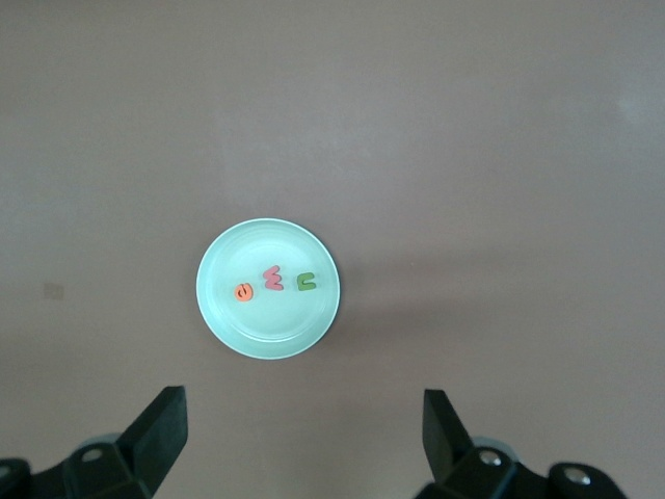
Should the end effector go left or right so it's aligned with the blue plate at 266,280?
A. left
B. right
A.

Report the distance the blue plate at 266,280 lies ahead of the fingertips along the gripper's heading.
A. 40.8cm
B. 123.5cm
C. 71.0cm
A.

